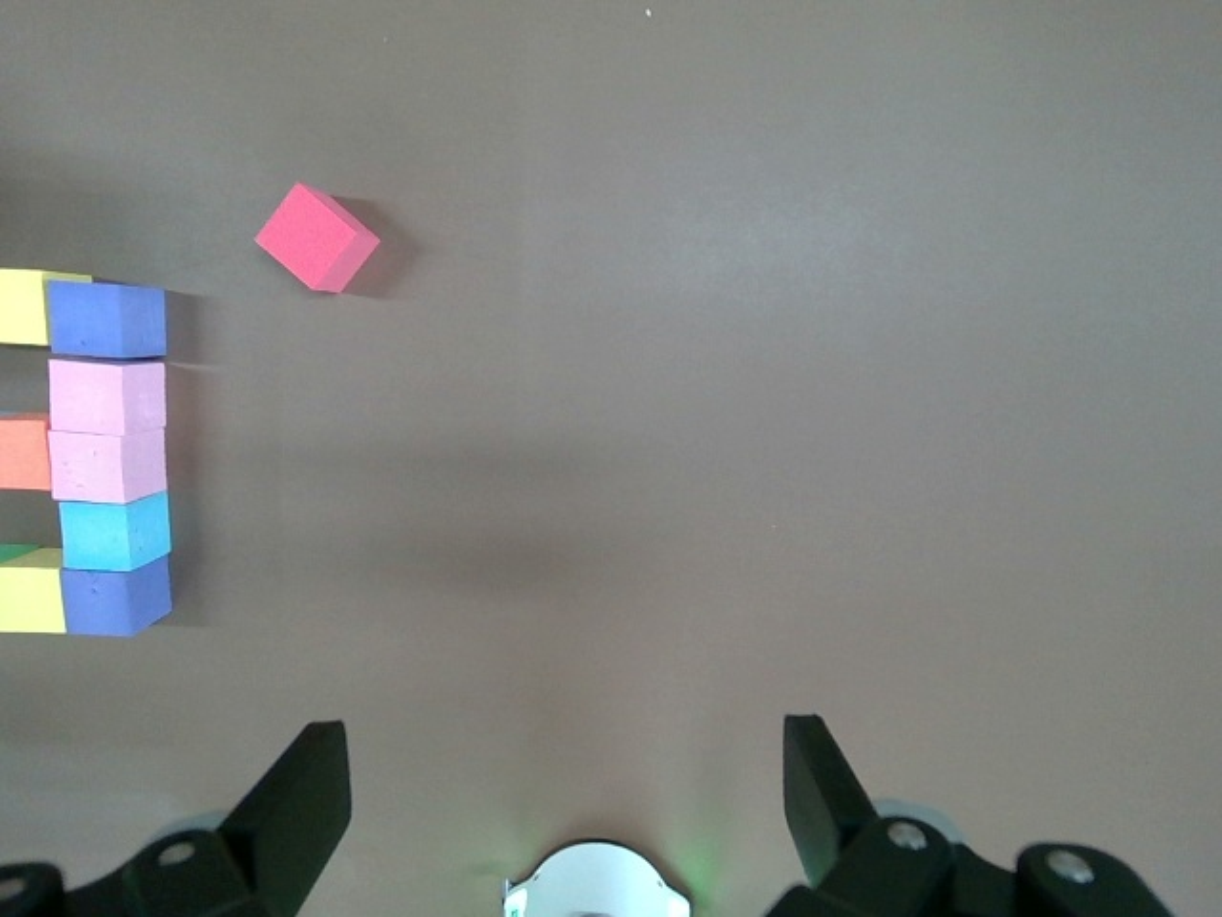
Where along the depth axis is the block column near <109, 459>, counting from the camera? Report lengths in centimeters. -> Around 61.9 centimeters.
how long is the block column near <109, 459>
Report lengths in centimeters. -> around 30.4 centimeters
